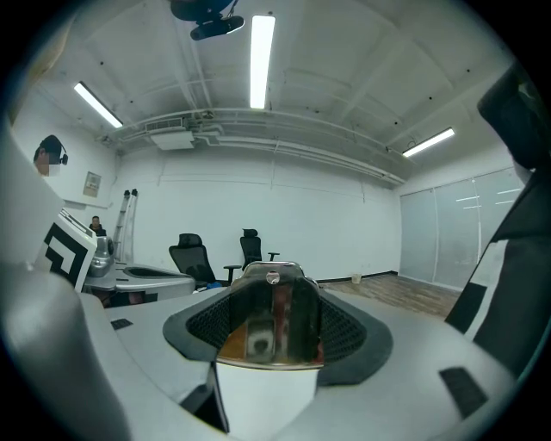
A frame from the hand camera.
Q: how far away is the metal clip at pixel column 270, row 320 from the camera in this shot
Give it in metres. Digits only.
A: 0.09
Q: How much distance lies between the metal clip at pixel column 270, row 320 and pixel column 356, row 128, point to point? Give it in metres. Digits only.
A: 4.19
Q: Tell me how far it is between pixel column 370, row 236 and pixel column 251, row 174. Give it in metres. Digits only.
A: 3.51
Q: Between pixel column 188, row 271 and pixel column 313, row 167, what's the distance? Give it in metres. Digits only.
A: 3.20
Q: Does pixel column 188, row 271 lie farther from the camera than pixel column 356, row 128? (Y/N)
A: N
